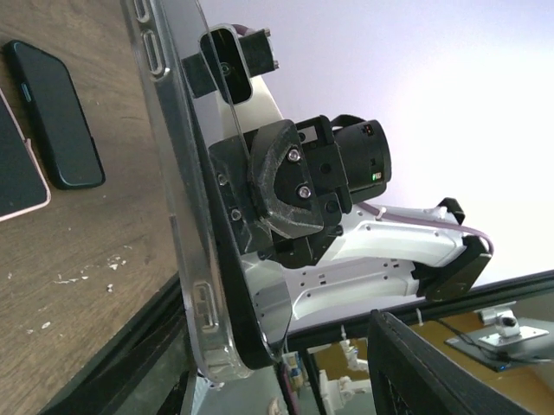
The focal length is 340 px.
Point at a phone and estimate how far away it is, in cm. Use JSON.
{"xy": [66, 146], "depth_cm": 35.2}
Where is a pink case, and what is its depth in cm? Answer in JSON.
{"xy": [26, 140], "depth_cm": 30.5}
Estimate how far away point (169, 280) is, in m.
0.51
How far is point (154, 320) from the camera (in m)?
0.44
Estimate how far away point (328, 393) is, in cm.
137.2
